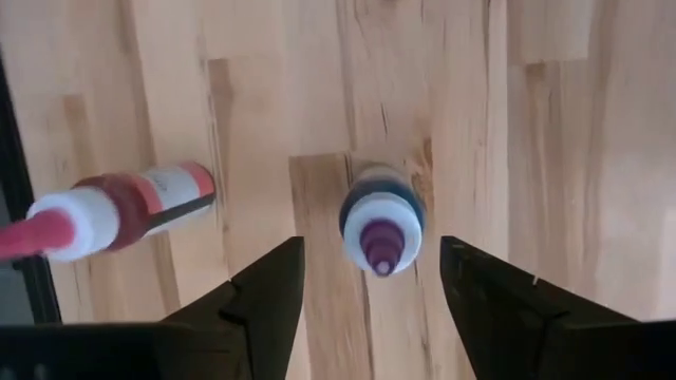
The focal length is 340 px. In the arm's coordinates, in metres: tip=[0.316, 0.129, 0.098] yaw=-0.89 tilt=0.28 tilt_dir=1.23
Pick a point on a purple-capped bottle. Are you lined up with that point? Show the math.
Purple-capped bottle: at (381, 210)
Going straight down, the gripper lands at: (376, 249)
Error right in the image ≈ 0.002 m
Error up in the image ≈ 0.012 m
Image right, in the arm's axes = (cos(yaw), sin(yaw)) = (cos(-0.89), sin(-0.89)) = (0.629, -0.777)
Image up, in the arm's axes = (-sin(yaw), cos(yaw)) = (0.777, 0.629)
Move = error right * image right + error up * image up = 0.002 * (0.629, -0.777) + 0.012 * (0.777, 0.629) = (0.011, 0.006) m
Goal = tip + move = (0.316, 0.129) + (0.011, 0.006) = (0.327, 0.135) m
Distance to move = sqrt(0.011^2 + 0.006^2) = 0.013 m
Lined up (within 0.02 m)? 0.013 < 0.02, so yes
